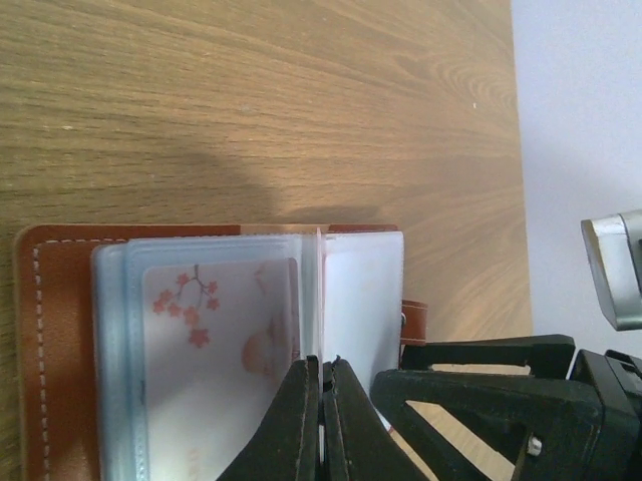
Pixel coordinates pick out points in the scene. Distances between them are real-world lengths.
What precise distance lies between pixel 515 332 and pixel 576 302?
12.8cm

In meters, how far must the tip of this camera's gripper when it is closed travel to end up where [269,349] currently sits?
0.03

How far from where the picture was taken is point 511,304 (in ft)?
1.29

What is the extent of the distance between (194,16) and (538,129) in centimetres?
46.1

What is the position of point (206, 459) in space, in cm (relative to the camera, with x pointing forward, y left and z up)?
(10.4, 3.0, -5.8)

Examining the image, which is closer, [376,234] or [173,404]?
[173,404]

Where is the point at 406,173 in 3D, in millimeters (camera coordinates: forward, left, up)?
(220, -49, 40)

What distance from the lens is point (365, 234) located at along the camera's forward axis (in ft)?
0.54

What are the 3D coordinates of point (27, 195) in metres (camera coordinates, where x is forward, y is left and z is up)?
(0.083, 0.063, 0.010)

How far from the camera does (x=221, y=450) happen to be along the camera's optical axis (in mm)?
108

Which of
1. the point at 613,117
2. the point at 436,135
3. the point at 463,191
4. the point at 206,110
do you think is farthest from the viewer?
the point at 613,117

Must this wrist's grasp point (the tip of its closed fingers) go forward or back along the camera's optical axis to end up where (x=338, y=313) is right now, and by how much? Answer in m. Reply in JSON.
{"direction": "forward", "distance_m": 0.052}

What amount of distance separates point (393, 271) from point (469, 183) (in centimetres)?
15.8

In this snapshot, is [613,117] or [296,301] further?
[613,117]

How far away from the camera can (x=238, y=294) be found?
0.11 m

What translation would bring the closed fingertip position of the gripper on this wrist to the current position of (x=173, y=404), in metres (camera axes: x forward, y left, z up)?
(0.002, 0.037, -0.005)

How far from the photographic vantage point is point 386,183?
0.666 ft

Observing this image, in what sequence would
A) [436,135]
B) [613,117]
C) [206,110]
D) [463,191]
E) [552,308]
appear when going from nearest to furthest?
[206,110], [436,135], [463,191], [613,117], [552,308]

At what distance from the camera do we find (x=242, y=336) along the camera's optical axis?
0.372ft

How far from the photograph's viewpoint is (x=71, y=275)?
8.5cm

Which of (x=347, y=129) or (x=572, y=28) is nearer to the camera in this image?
(x=347, y=129)

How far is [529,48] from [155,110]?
49.1 cm

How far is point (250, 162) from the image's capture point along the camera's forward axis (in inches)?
5.20

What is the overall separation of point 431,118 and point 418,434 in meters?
0.18

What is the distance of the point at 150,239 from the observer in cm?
9.3

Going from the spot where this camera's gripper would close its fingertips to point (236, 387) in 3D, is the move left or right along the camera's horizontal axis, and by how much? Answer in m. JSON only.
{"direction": "left", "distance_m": 0.025}

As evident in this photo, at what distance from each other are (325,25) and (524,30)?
404 millimetres
